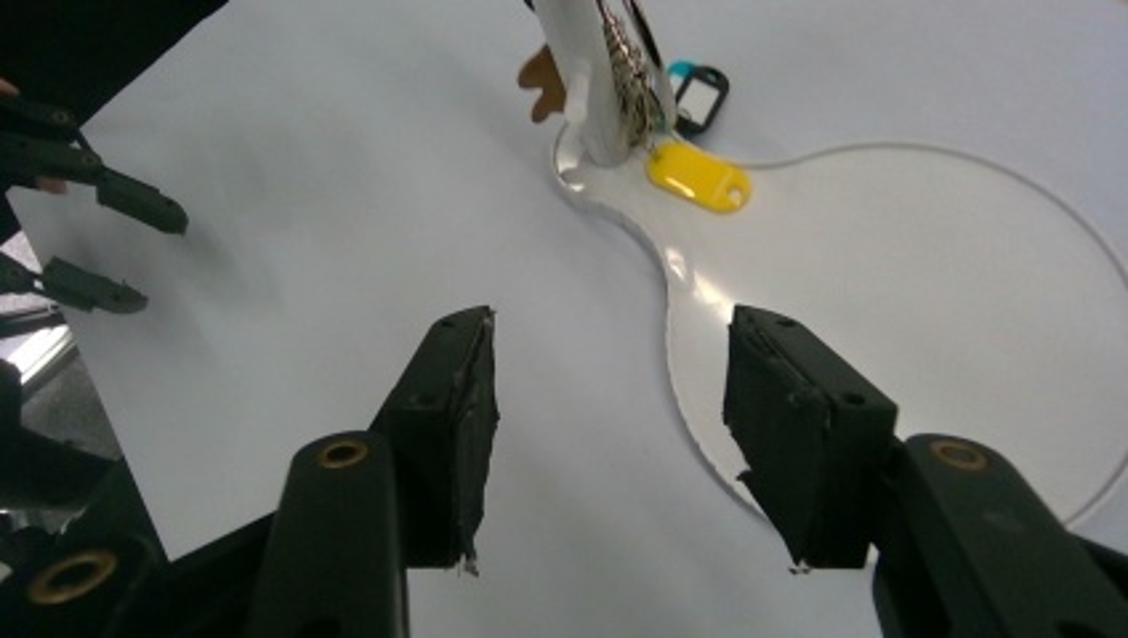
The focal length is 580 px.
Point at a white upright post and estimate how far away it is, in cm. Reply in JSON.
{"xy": [591, 81], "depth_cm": 21.5}
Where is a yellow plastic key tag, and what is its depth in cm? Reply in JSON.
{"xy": [698, 176], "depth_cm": 26.3}
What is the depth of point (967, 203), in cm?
23.5
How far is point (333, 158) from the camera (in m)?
0.333
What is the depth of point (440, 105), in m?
0.323
